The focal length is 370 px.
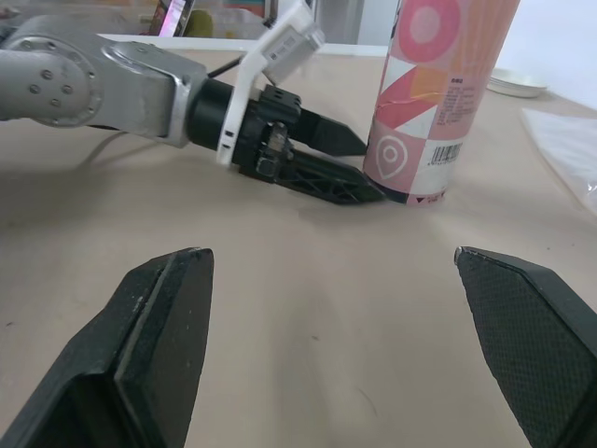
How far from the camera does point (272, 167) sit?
0.781ft

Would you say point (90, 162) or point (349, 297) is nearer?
point (349, 297)

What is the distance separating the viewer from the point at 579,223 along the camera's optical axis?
274mm

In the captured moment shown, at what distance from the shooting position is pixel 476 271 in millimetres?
92

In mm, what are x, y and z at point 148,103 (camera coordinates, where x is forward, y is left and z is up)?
(232, 97, 77)

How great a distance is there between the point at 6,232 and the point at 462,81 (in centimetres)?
27.2

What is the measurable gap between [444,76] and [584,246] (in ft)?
0.52

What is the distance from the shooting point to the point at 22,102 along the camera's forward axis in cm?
20.7

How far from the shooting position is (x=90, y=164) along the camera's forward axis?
270 millimetres

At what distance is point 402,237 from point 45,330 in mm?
201

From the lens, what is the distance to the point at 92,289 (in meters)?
0.18

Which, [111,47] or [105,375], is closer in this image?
[105,375]

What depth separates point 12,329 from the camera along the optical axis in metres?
0.15

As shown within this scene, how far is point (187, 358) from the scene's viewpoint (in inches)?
2.85

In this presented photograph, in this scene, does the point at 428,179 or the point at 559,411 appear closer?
the point at 559,411

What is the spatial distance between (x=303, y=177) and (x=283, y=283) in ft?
0.27

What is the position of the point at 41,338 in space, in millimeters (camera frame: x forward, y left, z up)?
(153, 110, -49)

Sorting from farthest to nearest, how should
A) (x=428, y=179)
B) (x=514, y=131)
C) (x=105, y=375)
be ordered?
(x=514, y=131) → (x=428, y=179) → (x=105, y=375)

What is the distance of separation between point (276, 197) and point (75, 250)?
0.421 feet

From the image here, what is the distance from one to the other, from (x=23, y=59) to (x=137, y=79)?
2.25 inches

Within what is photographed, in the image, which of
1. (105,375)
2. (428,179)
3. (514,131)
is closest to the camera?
(105,375)

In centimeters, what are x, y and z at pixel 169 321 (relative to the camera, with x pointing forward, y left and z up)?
(6.3, 2.3, -1.7)

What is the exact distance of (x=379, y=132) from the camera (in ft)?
0.81
